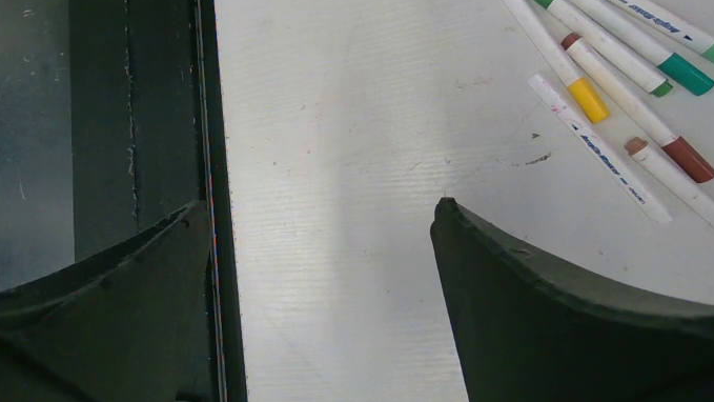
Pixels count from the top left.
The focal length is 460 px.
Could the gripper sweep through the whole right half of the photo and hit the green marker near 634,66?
Yes
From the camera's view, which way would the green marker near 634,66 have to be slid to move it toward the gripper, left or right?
Left
